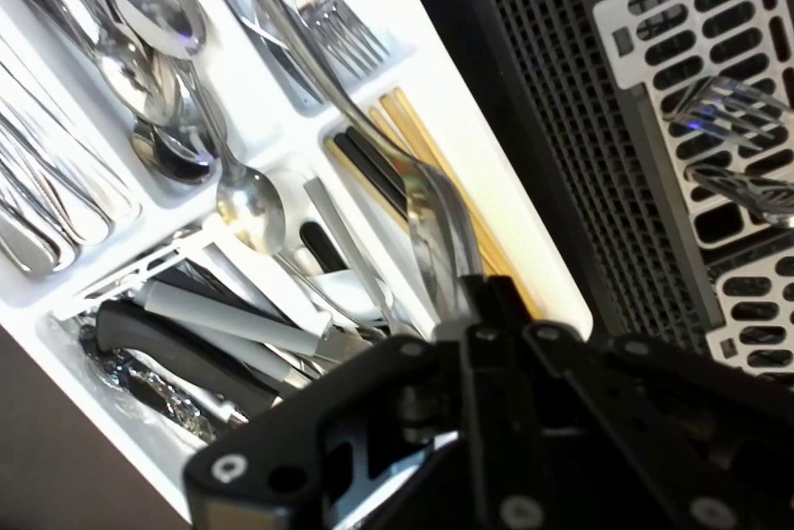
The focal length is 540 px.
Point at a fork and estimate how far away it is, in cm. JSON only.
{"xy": [721, 96], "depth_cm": 25.8}
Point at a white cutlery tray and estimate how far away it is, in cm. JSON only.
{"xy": [280, 129], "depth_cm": 30.5}
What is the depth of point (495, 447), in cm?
8.3
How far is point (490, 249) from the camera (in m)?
0.39
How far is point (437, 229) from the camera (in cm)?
17.8
